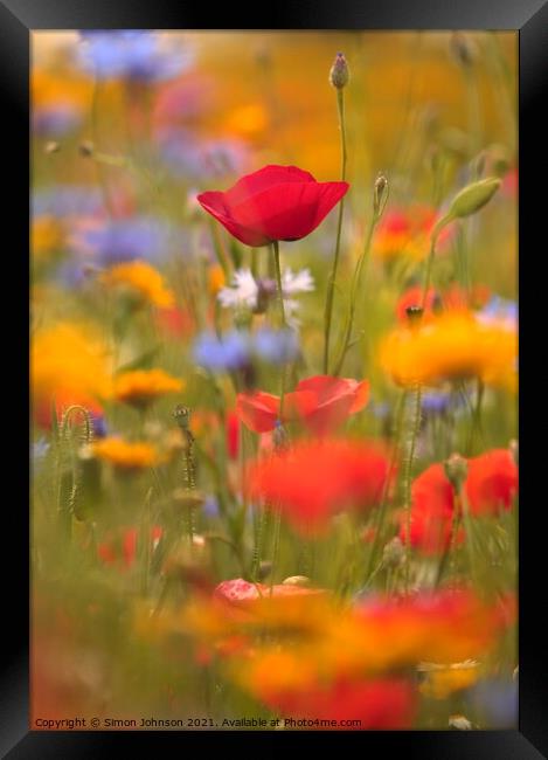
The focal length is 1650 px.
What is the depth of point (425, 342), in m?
0.633
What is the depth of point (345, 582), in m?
0.628
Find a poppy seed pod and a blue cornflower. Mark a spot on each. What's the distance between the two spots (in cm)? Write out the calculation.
Poppy seed pod: pixel (473, 198), depth: about 63.0 cm
Blue cornflower: pixel (132, 56), depth: about 64.1 cm
Difference across the image: about 14.2 cm
Depth difference = 64.1 - 63.0 = 1.1 cm
Total distance = sqrt(difference across the image^2 + depth difference^2) = sqrt(14.2^2 + 1.1^2) = 14.2 cm
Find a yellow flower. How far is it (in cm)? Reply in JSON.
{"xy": [451, 352], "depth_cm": 63.6}
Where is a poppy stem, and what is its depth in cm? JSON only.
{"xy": [338, 239], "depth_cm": 63.3}
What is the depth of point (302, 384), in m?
0.626
